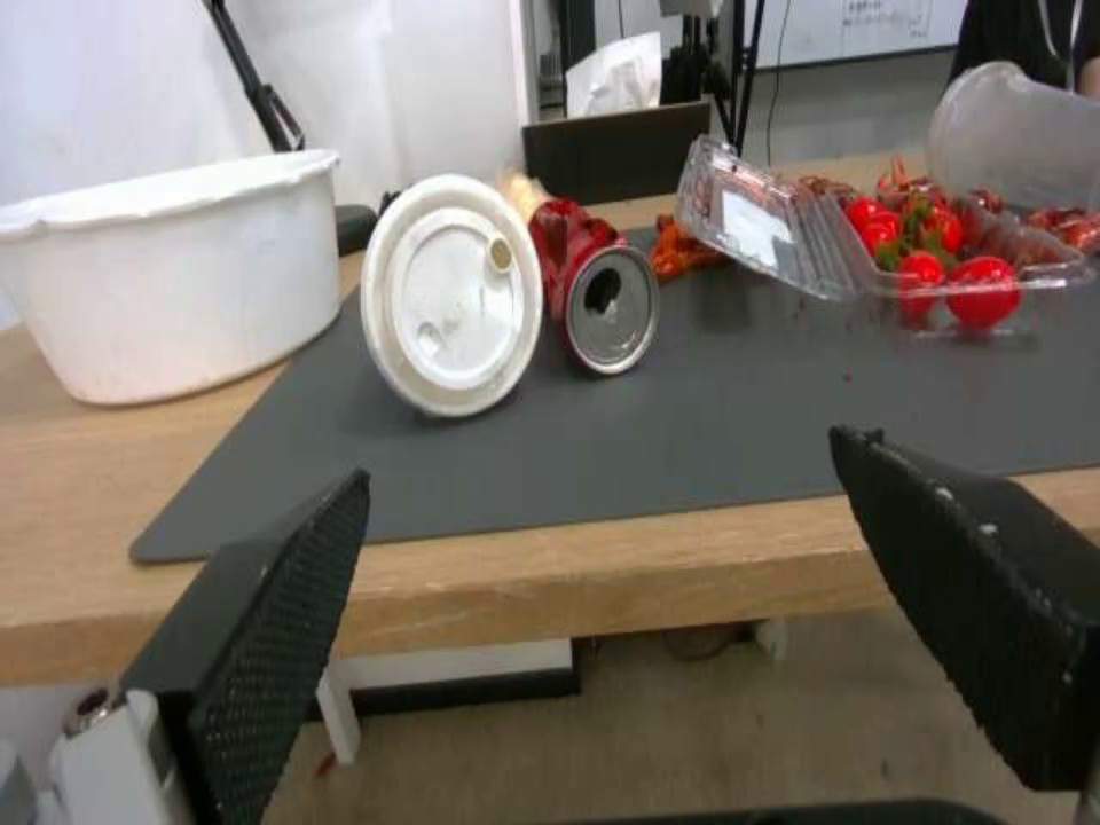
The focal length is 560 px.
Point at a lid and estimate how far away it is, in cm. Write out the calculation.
Pixel: (453, 284)
Endpoints: (360, 295), (541, 295)
Size in the image = 541 - 360 = 181 px
Physical size ~ 8.7 cm
Depth = focal length * physical size / size in the image = 560 * 8.7 / 181 = 26.9 cm
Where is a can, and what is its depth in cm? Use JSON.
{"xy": [597, 279], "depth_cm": 29.9}
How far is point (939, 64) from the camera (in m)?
2.50
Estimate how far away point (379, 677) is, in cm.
117.4
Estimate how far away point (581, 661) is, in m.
1.19
